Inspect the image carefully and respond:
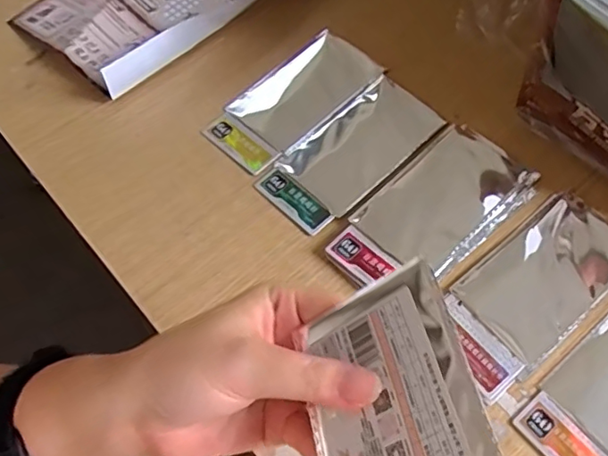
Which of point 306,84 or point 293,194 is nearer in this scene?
point 293,194

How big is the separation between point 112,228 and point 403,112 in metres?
0.24

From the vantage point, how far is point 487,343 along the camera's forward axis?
0.33 metres

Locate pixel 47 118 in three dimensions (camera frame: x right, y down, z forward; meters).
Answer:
(-0.208, -0.090, 0.499)

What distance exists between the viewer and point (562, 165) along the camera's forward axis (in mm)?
391

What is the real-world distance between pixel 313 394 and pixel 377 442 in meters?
0.03

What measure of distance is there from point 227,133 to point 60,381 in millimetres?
239

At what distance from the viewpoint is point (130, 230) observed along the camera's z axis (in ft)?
1.43

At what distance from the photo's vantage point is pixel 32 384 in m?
0.28

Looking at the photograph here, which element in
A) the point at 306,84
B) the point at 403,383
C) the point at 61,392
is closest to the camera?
the point at 403,383

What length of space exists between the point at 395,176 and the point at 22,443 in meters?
0.28

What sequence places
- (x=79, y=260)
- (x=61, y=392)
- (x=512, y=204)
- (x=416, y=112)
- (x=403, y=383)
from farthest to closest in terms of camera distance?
(x=79, y=260) > (x=416, y=112) > (x=512, y=204) > (x=61, y=392) > (x=403, y=383)

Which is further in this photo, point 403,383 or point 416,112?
point 416,112

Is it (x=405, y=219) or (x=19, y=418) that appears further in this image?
(x=405, y=219)

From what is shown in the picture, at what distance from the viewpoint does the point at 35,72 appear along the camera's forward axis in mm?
525

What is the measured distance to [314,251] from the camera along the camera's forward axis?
391 mm

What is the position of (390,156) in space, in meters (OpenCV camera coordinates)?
(0.066, -0.054, 0.415)

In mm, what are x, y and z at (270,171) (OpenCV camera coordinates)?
(-23, -42, 431)

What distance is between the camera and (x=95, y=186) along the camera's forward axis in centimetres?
46.0

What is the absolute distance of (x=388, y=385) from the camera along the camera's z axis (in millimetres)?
205

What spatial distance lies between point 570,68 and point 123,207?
0.35 metres

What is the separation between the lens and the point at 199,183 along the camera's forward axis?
0.44 metres

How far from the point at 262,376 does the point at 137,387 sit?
0.188 feet
